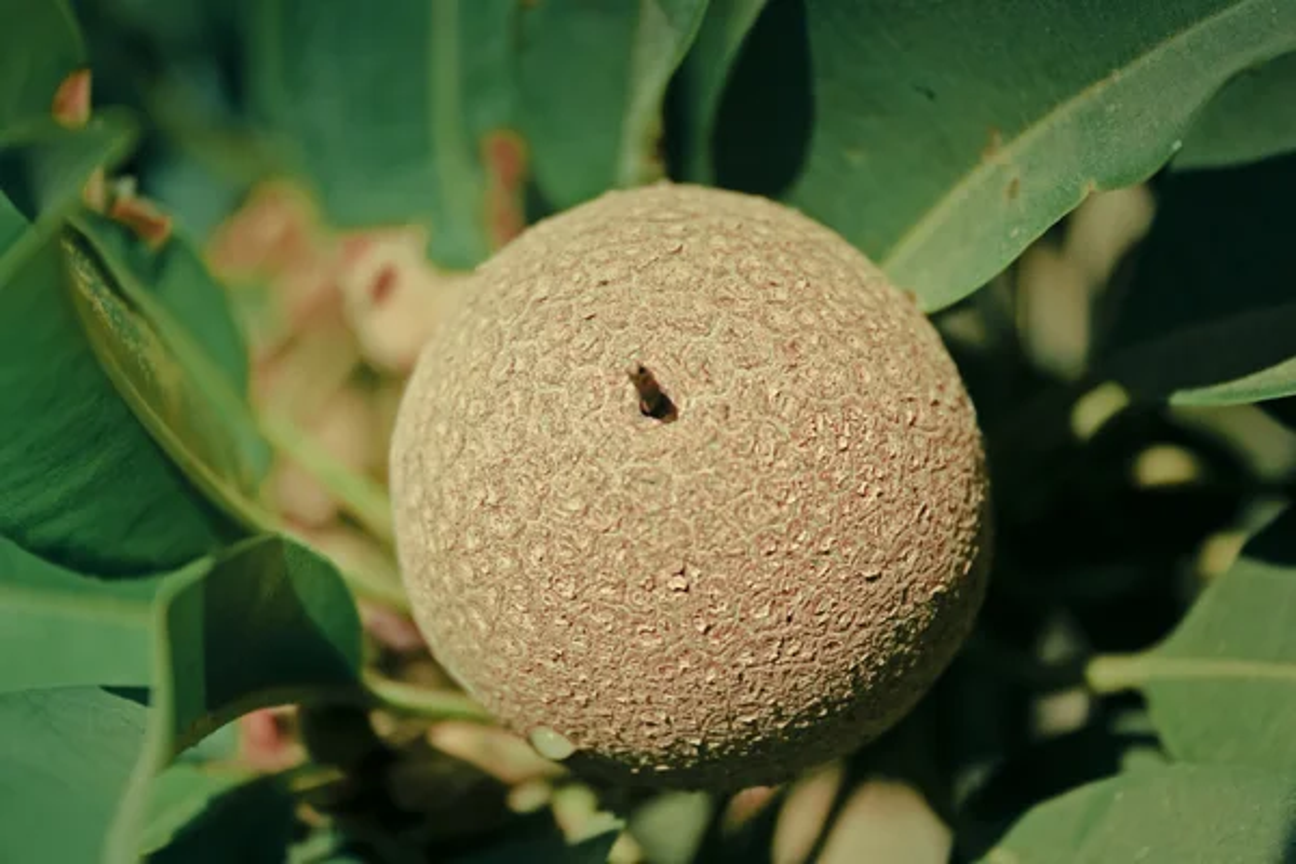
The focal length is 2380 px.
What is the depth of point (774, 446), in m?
0.256
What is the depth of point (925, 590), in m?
0.264
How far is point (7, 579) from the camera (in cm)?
28.8
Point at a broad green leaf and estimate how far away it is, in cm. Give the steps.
Position in the image: (167, 385)
Edges: (63, 240), (271, 525)
Size in the image = √((271 - 63)² + (525 - 240)²) = 353 px
Actual size ≈ 4.2 cm
Distance = focal length · actual size / size in the image = 2380 · 4.2 / 353 = 28.3 cm
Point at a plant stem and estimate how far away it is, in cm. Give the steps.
Position in the image: (426, 700)
Edges: (366, 683), (493, 718)
Size in the image = √((493 - 366)² + (718 - 683)²) = 132 px
Actual size ≈ 1.7 cm
Distance = focal length · actual size / size in the image = 2380 · 1.7 / 132 = 30.7 cm
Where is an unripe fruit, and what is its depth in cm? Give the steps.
Position in the image: (690, 491)
Edges: (495, 258), (888, 724)
Size in the image = √((888 - 495)² + (724 - 258)²) = 610 px
Actual size ≈ 6.7 cm
Distance = focal length · actual size / size in the image = 2380 · 6.7 / 610 = 26.1 cm
